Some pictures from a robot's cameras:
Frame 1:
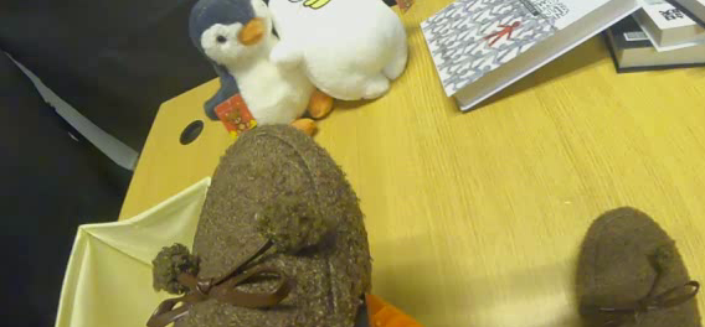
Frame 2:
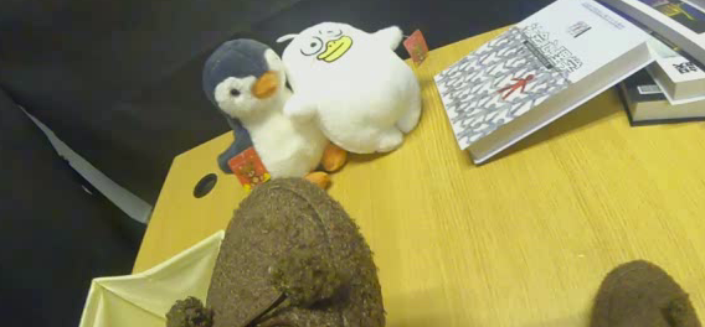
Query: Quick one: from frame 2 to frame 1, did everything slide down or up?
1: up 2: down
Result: 1: up
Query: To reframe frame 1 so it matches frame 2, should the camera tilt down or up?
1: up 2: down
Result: 1: up
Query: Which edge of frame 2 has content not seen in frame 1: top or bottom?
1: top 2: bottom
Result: 1: top
